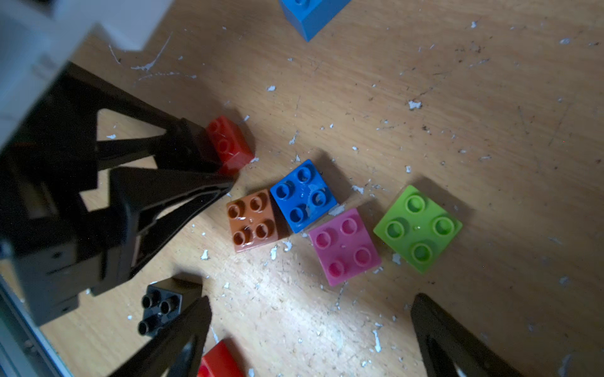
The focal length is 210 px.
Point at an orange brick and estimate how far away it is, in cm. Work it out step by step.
Pixel: (250, 212)
Edge pixels: (244, 197), (259, 245)
Span in pixels = √((259 − 244)² + (245 − 197)²) = 50 px
Real span ≈ 3.0 cm
Depth = focal length × real span ÷ span in pixels = 210 × 3.0 ÷ 50 = 12.6 cm
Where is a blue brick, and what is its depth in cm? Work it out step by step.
Pixel: (305, 199)
Edge pixels: (287, 175), (318, 218)
Span in pixels = √((318 − 287)² + (218 − 175)²) = 53 px
Real span ≈ 3.1 cm
Depth = focal length × real span ÷ span in pixels = 210 × 3.1 ÷ 53 = 12.3 cm
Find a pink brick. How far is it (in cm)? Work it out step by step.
Pixel: (343, 244)
Edge pixels: (319, 259), (369, 235)
Span in pixels = √((369 − 319)² + (259 − 235)²) = 55 px
Real span ≈ 3.0 cm
Depth = focal length × real span ÷ span in pixels = 210 × 3.0 ÷ 55 = 11.5 cm
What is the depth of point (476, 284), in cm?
11.7
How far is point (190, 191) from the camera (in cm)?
11.7
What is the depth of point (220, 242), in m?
0.161
